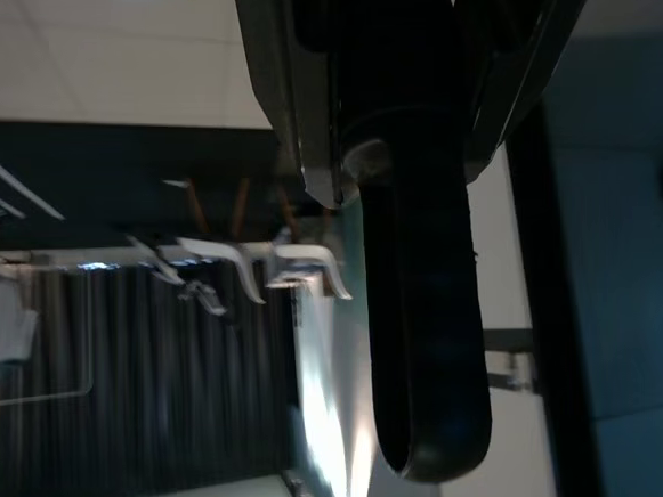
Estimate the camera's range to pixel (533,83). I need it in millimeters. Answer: about 70 millimeters
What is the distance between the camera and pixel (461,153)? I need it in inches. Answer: about 2.7 inches
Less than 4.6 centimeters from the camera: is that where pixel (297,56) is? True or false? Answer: false
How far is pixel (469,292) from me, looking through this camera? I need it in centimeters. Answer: about 6.4 centimeters
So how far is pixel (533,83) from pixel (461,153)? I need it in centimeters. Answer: about 1.6 centimeters
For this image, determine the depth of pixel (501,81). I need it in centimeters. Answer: about 6.8 centimeters
